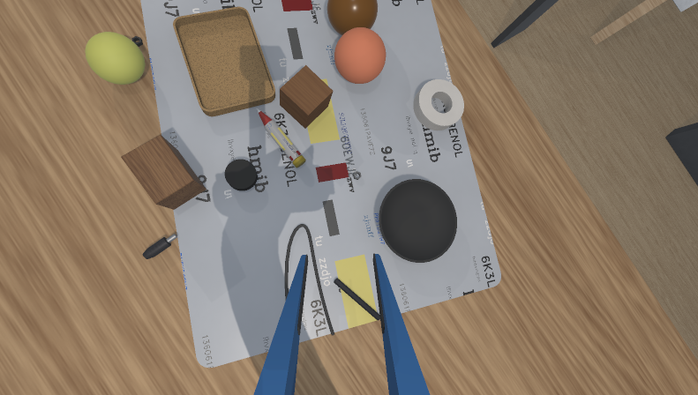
Operator: camera to the cube at (304, 96) distance pls
[a] 365 millimeters
[b] 204 millimeters
[c] 655 millimeters
Robot: a
Operator: Which sits in front relative to the camera, the block at (163, 173) or the bowl at (417, 220)?
[a] the block
[b] the bowl
Robot: a
Operator: Which is the more distant of the point at (476, 329) and the plug at (159, 247)?
[a] the plug at (159, 247)
[b] the point at (476, 329)
Robot: b
Operator: Say the depth of the cap at (241, 175).
[a] 240 millimeters
[b] 556 millimeters
[c] 365 millimeters
[d] 158 millimeters
Robot: c
Operator: Depth reading at the marker at (281, 140)?
[a] 266 millimeters
[b] 381 millimeters
Robot: b
Operator: Judge whether the point at (100, 100) lies more than 610 millimeters away from the camera.
[a] No
[b] Yes
Robot: a
Operator: Is the point at (409, 248) out past 820 millimeters from the camera?
[a] No
[b] Yes
Robot: a
Operator: In terms of depth, which comes first from the camera: the point at (90, 58) or the point at (660, 264)?
[a] the point at (660, 264)
[b] the point at (90, 58)
Robot: b
